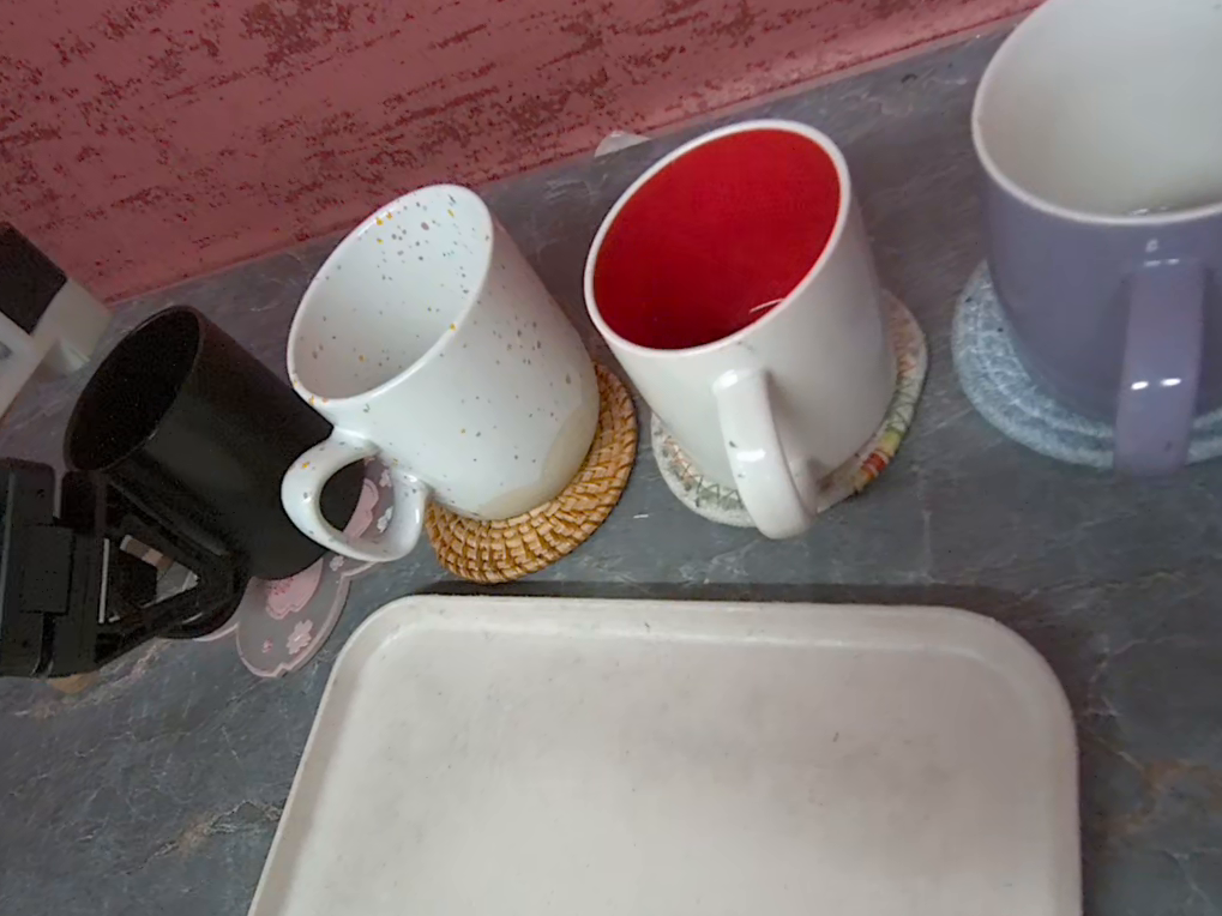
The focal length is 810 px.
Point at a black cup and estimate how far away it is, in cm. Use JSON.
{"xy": [190, 423], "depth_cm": 32.1}
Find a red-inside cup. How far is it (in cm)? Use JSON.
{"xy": [717, 239], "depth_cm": 27.9}
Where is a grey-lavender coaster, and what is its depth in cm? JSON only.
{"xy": [1005, 393], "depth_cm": 26.6}
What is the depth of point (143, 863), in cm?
35.8
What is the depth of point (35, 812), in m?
0.407
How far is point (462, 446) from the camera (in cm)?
28.2
